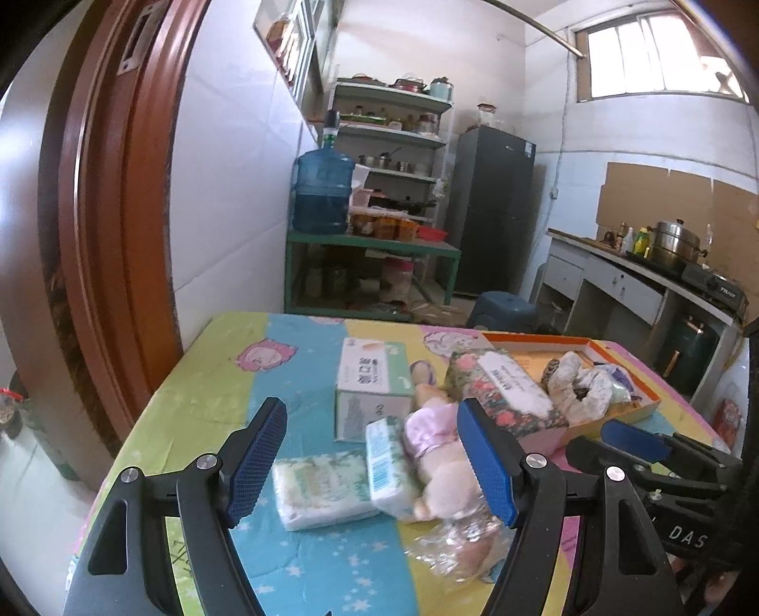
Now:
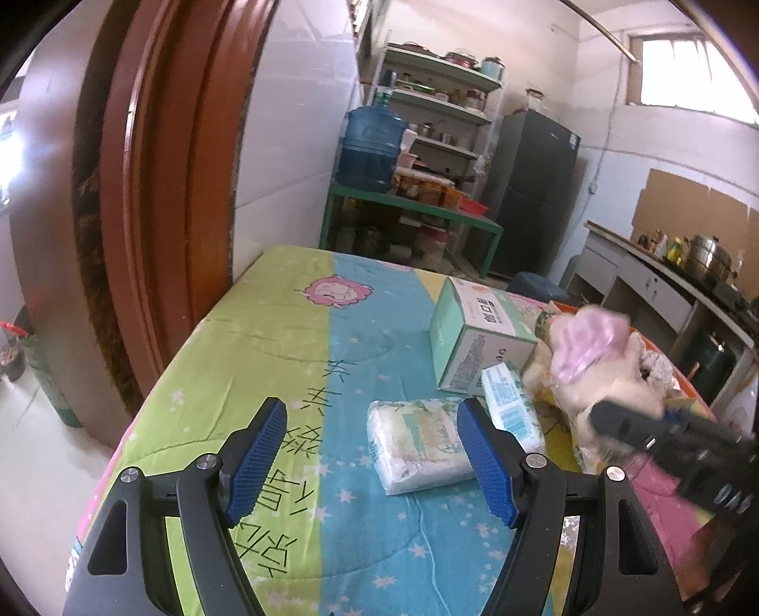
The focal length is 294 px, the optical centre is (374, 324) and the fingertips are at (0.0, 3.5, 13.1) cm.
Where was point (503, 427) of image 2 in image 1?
[373, 476]
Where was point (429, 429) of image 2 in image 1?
[315, 481]
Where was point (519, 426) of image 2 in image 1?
[382, 476]
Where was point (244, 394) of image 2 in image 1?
[181, 453]
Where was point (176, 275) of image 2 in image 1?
[131, 356]
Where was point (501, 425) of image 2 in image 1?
[372, 475]
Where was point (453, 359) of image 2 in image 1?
[337, 417]
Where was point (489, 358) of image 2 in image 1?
[370, 414]
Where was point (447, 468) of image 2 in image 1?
[328, 513]
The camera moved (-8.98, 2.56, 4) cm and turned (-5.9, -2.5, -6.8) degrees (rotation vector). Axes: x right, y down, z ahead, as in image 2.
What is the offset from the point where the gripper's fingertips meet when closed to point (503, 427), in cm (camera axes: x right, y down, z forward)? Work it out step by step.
Same point in image 1: (373, 476)
Lens distortion: too large to triangulate
Estimated depth: about 16.8 cm
Right of the camera: about 8.3 cm
Down from the camera: about 6.6 cm
Offset = (right, down, depth) - fingertips = (8.3, 6.6, 16.8) - (0.0, 3.5, 13.1) = (8.3, 3.1, 3.7) cm
Between the fingers? no
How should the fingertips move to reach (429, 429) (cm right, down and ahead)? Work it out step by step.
Same point in image 1: (315, 481)
Lens distortion: too large to triangulate
Estimated depth: about 16.6 cm
Right of the camera: about 3.3 cm
Down from the camera: about 6.3 cm
Offset = (right, down, depth) - fingertips = (3.3, 6.3, 16.6) - (0.0, 3.5, 13.1) = (3.3, 2.8, 3.5) cm
Between the fingers? no
